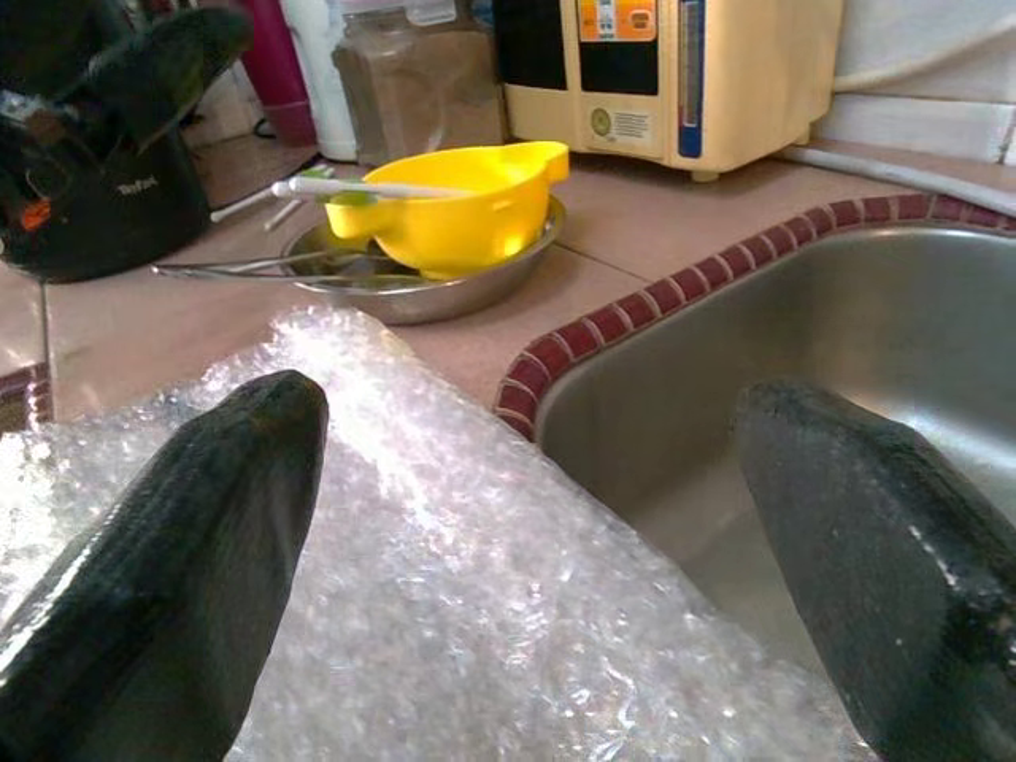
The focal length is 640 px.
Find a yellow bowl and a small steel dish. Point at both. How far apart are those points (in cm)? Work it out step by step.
Yellow bowl: at (438, 237), depth ≈ 32.7 cm
Small steel dish: at (435, 300), depth ≈ 31.5 cm
Gap in the image plane ≈ 3.4 cm
Depth gap = 32.7 - 31.5 = 1.2 cm
Distance = √(gap in the image plane² + depth gap²) = √(3.4² + 1.2²) = 3.6 cm
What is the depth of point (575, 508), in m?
0.160
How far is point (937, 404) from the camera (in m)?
0.404
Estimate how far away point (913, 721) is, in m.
0.063
